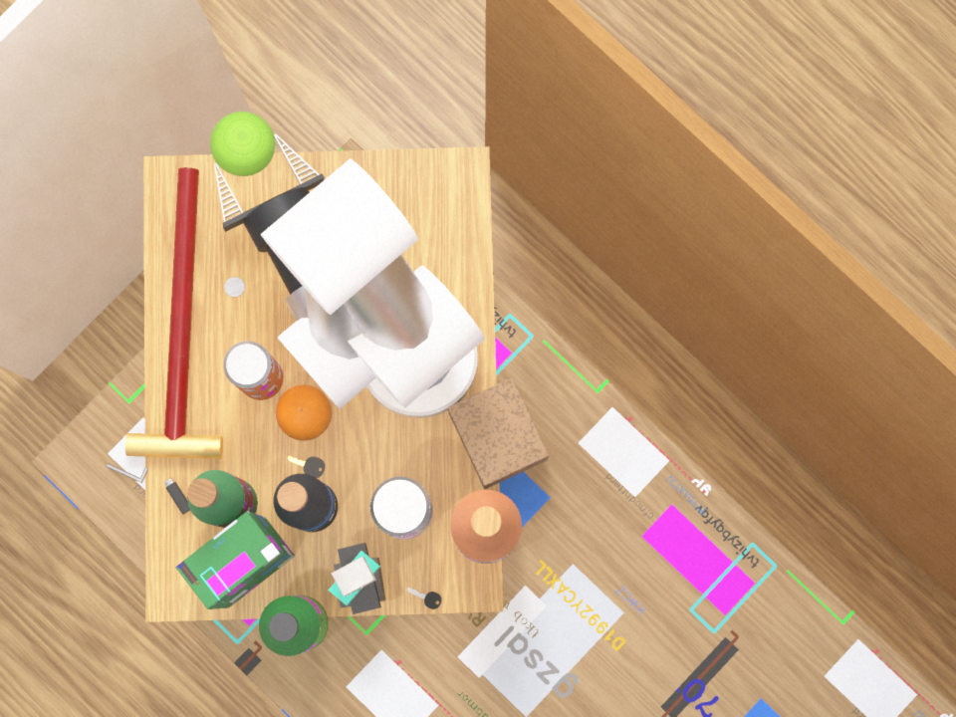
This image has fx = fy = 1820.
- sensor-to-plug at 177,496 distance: 6.9 feet
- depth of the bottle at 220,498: 6.3 feet
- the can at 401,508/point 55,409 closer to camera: the can at 401,508
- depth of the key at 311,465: 7.0 feet
